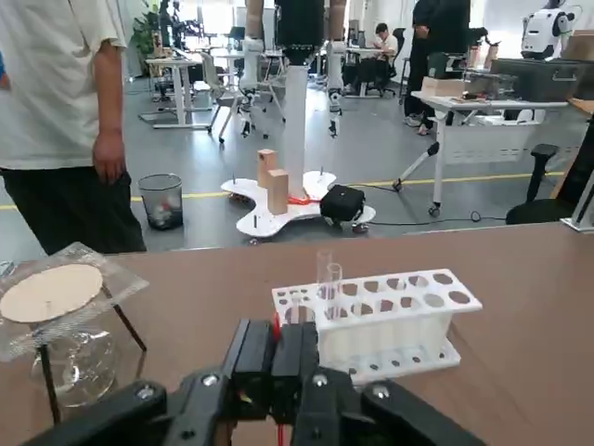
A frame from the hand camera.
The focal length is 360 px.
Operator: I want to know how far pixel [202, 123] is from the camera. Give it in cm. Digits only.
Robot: 452.8
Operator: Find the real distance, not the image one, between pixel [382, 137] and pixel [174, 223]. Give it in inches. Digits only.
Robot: 111.6
